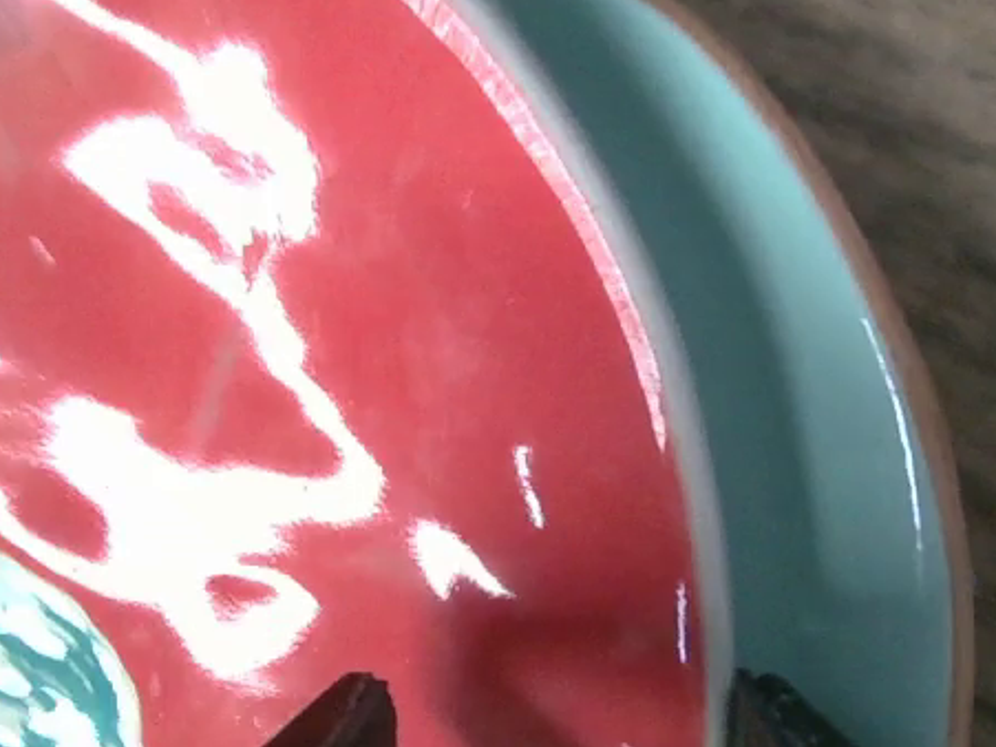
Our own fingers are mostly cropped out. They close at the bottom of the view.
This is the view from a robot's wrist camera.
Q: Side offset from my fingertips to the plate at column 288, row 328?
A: Left by 3.6 centimetres.
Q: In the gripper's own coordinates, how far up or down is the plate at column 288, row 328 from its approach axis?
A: Up by 3.3 centimetres.
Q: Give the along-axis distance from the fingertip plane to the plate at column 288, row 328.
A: 3.6 centimetres.
